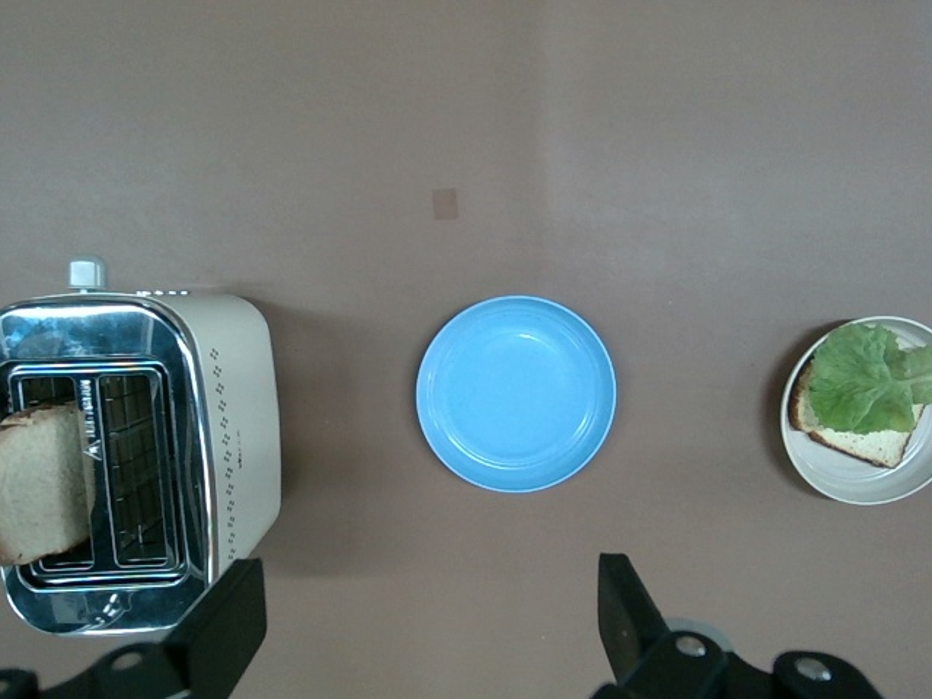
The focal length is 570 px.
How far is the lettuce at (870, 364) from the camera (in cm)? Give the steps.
Physical span ~ 10.7 cm
Edges: (870, 326), (870, 431)
Span in the image = 431 - 326 = 105 px
Distance from the camera = focal length * physical span / span in the image = 570 * 10.7 / 105 = 58.1 cm
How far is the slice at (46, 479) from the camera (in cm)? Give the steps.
Physical span ~ 10.0 cm
Edges: (46, 407), (46, 554)
Span in the image = 554 - 407 = 147 px
Distance from the camera = focal length * physical span / span in the image = 570 * 10.0 / 147 = 38.8 cm
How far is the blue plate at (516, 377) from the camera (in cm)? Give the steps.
Physical span ~ 19.8 cm
Edges: (417, 393), (615, 393)
Span in the image = 615 - 417 = 198 px
Distance from the camera = focal length * physical span / span in the image = 570 * 19.8 / 198 = 57.0 cm
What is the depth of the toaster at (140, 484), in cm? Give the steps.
Physical span ~ 24.7 cm
Edges: (139, 291), (142, 630)
Span in the image = sqrt((142 - 139)**2 + (630 - 291)**2) = 339 px
Distance from the camera = focal length * physical span / span in the image = 570 * 24.7 / 339 = 41.5 cm
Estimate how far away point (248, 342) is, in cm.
49.3
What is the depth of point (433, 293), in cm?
56.7
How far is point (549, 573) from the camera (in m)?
0.606
